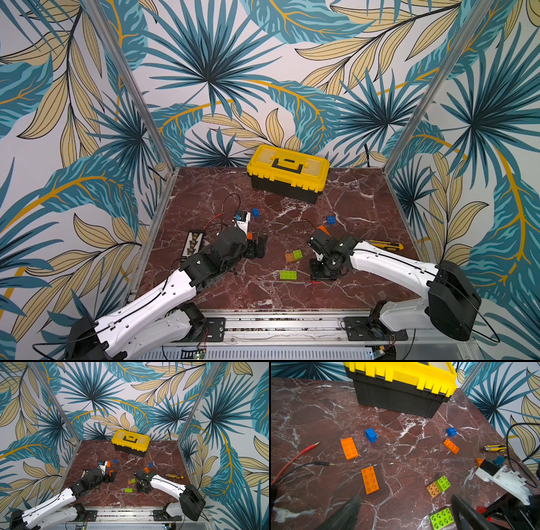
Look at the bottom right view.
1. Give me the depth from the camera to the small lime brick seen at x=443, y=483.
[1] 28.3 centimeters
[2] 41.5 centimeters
1
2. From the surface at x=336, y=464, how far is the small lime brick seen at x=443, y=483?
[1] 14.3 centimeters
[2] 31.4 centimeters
2
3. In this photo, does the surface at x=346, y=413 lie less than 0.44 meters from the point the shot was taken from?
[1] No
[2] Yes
2
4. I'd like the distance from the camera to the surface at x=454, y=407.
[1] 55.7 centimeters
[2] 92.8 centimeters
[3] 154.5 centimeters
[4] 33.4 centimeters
1
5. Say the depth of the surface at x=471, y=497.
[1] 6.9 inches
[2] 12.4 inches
2
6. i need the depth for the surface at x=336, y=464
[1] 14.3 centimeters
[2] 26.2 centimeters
2
